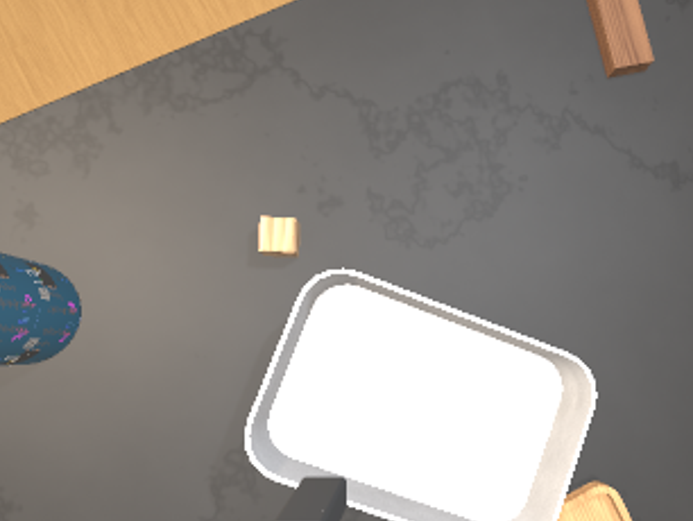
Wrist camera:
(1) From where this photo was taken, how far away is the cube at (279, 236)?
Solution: Its depth is about 0.45 m.
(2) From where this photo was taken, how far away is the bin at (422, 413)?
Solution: Its depth is about 0.45 m.
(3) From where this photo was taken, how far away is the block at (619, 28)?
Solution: Its depth is about 0.47 m.
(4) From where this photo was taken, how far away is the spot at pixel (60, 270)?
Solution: Its depth is about 0.48 m.
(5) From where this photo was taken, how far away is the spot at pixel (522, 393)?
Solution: Its depth is about 0.45 m.
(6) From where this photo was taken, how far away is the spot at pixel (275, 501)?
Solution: Its depth is about 0.45 m.
